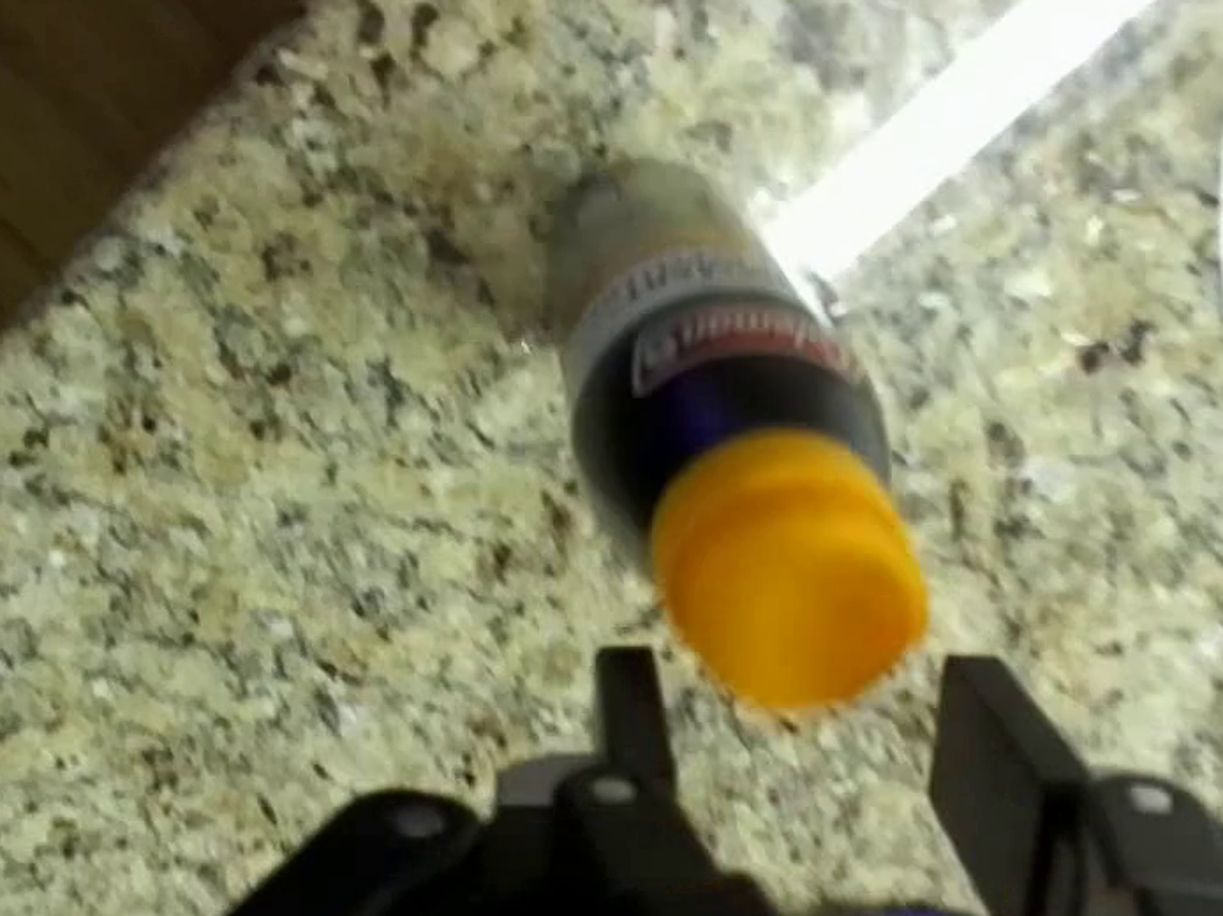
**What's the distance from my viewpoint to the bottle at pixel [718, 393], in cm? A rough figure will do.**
20

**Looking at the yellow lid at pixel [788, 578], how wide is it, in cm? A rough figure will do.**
3

